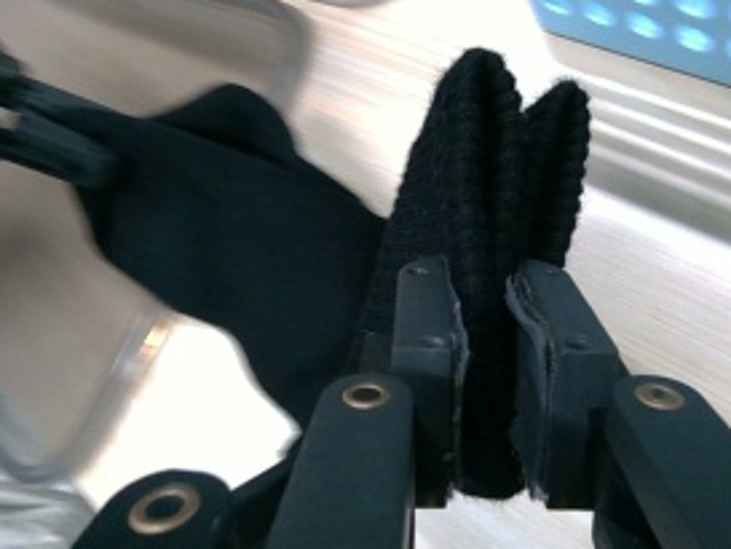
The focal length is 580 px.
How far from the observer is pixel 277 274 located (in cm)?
21.1

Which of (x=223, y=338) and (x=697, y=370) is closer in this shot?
(x=697, y=370)

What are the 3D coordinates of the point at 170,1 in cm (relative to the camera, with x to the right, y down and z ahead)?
(-10.1, -14.2, 31.3)

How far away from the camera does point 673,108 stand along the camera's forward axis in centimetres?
17.3

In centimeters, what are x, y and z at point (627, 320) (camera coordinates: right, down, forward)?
(7.7, 1.3, 16.4)

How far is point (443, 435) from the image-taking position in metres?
0.074

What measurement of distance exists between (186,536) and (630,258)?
152 mm

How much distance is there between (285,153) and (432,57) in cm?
6.8

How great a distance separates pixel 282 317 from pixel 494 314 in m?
0.129

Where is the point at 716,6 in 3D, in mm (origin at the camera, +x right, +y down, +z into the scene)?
(88, -68, 137)

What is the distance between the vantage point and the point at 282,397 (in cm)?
20.8

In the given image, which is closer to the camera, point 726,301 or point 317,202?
point 726,301

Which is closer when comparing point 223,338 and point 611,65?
point 611,65

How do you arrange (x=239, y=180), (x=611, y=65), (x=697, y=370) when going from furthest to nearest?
(x=239, y=180) > (x=611, y=65) > (x=697, y=370)

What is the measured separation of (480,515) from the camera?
0.558ft

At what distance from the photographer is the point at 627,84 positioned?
7.19 inches

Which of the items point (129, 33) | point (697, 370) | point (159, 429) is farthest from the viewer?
point (129, 33)

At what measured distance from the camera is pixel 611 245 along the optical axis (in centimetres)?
17.2

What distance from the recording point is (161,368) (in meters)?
0.245

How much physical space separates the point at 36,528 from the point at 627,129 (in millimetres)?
342

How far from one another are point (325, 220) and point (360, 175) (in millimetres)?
28

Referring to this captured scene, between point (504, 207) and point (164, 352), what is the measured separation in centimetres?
19.0

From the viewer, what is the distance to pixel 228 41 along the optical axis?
0.281 meters
